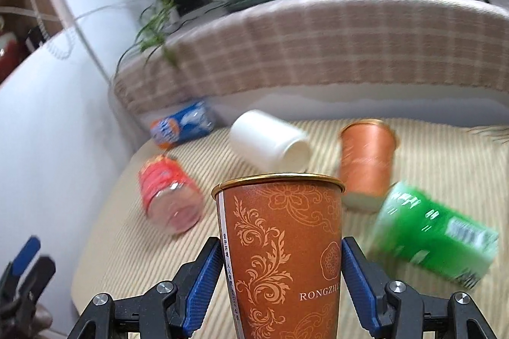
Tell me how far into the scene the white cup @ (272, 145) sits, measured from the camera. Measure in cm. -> 26.4 cm
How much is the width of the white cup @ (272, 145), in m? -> 0.066 m
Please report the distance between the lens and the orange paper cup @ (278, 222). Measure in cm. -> 8.6 cm
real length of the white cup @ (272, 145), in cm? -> 11.2 cm
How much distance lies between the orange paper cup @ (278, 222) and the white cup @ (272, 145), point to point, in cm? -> 18.7 cm
